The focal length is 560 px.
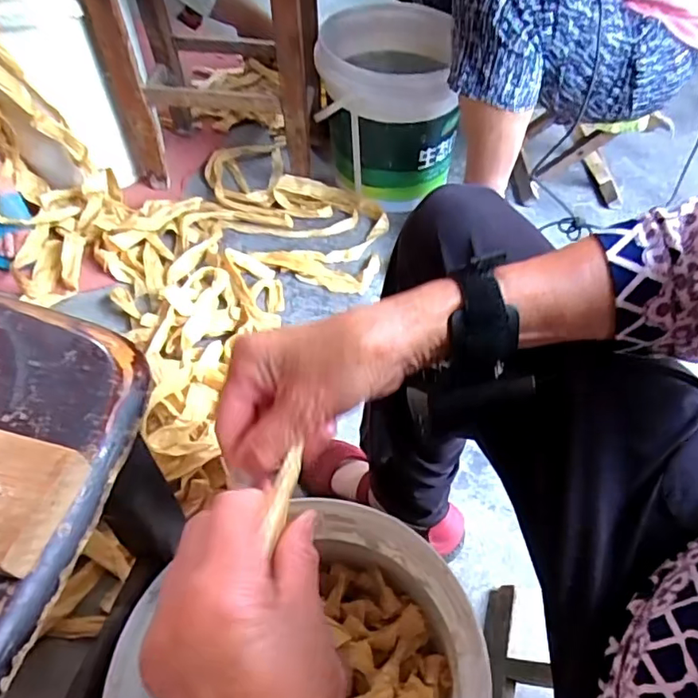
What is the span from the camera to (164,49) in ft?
3.550

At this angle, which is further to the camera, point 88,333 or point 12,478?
point 88,333

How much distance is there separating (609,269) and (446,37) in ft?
3.147

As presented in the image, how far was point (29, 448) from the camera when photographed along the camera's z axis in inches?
11.10

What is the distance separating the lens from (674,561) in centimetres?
29.7

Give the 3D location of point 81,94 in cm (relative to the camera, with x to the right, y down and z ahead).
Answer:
(-41.6, -39.7, 96.1)

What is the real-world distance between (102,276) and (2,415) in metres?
0.696

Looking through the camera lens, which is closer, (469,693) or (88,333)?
(88,333)

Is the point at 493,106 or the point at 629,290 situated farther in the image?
the point at 493,106

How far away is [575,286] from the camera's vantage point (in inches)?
11.15

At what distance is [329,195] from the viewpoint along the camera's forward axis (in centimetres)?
108.9

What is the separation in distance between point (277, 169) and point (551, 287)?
0.942 m

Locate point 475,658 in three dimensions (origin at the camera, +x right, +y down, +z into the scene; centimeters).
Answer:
(9.4, 23.0, 39.3)

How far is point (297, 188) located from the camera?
1.074 metres

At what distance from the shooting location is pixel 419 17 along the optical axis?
3.415ft

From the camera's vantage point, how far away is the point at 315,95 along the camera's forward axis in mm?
1092

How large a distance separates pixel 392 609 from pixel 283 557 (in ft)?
0.948

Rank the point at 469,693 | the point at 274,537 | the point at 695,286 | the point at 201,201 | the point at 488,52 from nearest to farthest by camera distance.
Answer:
the point at 274,537 < the point at 695,286 < the point at 469,693 < the point at 488,52 < the point at 201,201

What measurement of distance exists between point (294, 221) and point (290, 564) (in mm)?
886

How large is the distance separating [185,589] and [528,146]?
47.43 inches

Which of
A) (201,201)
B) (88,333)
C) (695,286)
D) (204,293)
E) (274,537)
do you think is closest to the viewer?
(274,537)

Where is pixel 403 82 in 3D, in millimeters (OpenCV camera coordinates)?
(85, -398, 872)

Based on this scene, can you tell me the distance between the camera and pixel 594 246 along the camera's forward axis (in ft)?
0.955
